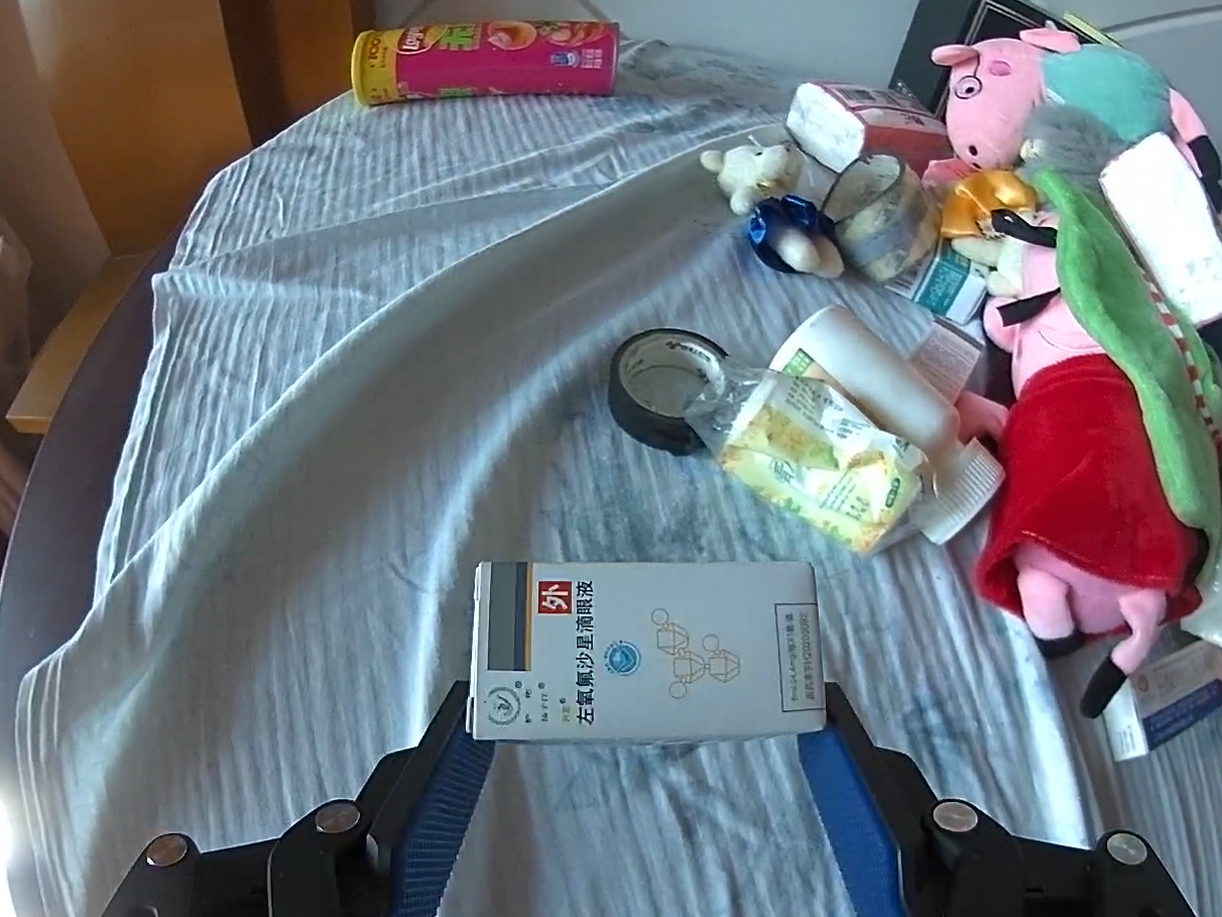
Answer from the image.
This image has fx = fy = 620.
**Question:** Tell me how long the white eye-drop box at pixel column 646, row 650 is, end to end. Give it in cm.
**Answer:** Around 5.9 cm.

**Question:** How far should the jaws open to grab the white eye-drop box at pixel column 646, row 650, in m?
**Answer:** Around 0.030 m.

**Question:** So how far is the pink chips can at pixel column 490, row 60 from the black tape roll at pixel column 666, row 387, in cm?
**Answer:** Around 33.7 cm.

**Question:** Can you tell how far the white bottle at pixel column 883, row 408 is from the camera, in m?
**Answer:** Around 0.226 m.

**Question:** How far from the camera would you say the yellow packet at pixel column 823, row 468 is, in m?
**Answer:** Around 0.223 m.

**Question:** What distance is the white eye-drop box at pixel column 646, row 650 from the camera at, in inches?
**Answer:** Around 4.0 in.

